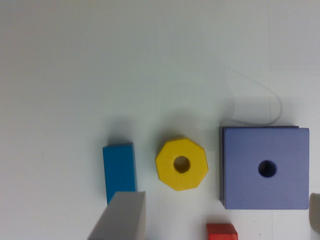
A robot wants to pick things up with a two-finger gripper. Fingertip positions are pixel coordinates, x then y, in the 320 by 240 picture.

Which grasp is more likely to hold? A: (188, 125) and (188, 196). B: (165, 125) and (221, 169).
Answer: A

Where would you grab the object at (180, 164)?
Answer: [[154, 137], [208, 184]]

